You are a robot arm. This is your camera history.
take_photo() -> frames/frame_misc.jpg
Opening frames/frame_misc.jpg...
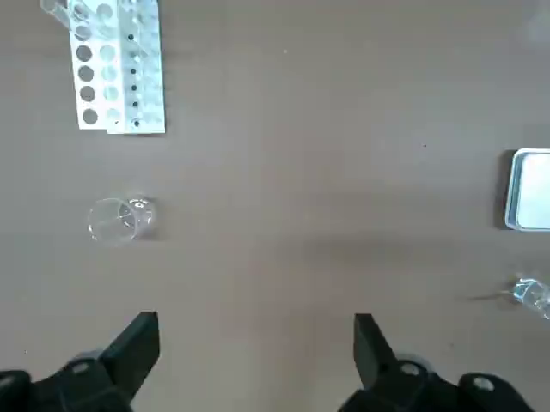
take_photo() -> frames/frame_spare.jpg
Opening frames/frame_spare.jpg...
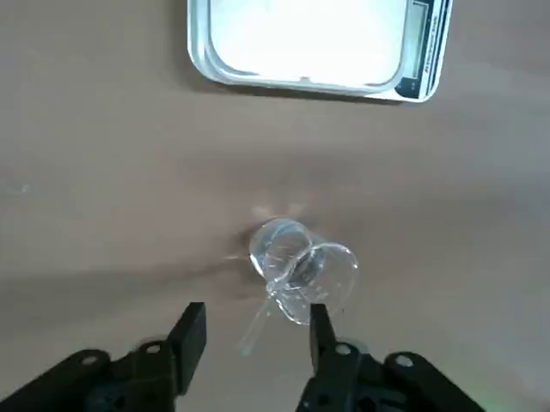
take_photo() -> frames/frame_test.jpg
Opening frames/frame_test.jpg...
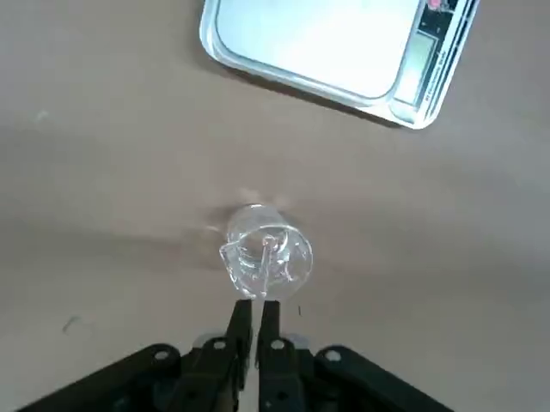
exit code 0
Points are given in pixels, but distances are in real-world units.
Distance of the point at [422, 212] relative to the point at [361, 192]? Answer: 69 mm
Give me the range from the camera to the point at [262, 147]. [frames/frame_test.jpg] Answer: Depth: 280 mm.
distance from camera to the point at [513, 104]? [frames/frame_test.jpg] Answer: Roughly 315 mm from the viewpoint.
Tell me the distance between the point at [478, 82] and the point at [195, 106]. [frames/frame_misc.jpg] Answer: Close to 507 mm.
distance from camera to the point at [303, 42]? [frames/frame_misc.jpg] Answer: Approximately 576 mm.
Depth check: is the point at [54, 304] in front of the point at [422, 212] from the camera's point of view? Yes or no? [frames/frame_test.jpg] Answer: Yes.
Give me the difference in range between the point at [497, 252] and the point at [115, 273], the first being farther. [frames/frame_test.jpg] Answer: Around 73 mm deeper.
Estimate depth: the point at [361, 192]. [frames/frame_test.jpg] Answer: 307 mm or so.
